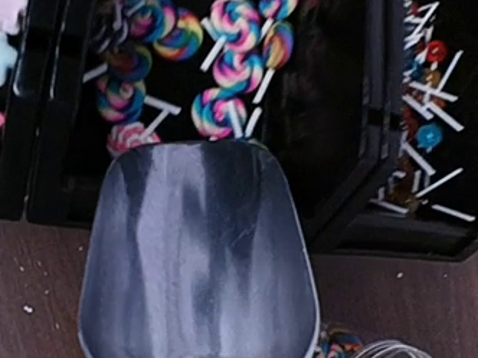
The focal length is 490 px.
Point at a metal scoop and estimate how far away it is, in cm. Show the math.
Position in the image: (197, 319)
Endpoints: (79, 336), (317, 325)
Size in pixels = √((317 − 79)² + (336 − 325)²) = 238 px
Physical size ≈ 5.7 cm
Distance from the camera = focal length × physical size ÷ size in pixels = 490 × 5.7 ÷ 238 = 11.7 cm
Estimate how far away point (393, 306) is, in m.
0.344
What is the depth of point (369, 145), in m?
0.174
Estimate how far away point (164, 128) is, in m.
0.222
